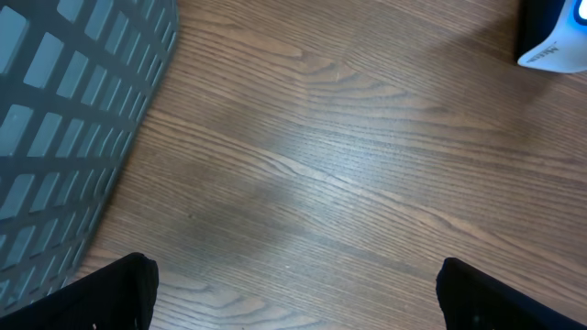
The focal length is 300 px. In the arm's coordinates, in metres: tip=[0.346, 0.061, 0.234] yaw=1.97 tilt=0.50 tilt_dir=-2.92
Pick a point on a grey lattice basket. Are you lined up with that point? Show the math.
Grey lattice basket: pixel (86, 49)
Where the gripper would land: (271, 202)
Error right in the image ≈ -0.110 m
Error up in the image ≈ 0.101 m
Image right, in the arm's axes = (cos(yaw), sin(yaw)) = (cos(1.97), sin(1.97)) = (-0.389, 0.921)
Image up, in the arm's axes = (-sin(yaw), cos(yaw)) = (-0.921, -0.389)
Move = error right × image right + error up × image up = -0.110 × (-0.389, 0.921) + 0.101 × (-0.921, -0.389) = (-0.050, -0.141) m
New position = tip + move = (0.346, 0.061) + (-0.050, -0.141) = (0.296, -0.080) m
Distance to move = √((-0.050)² + (-0.141)²) = 0.150 m
Lined up (within 0.02 m)? 0.150 ≥ 0.02, so no
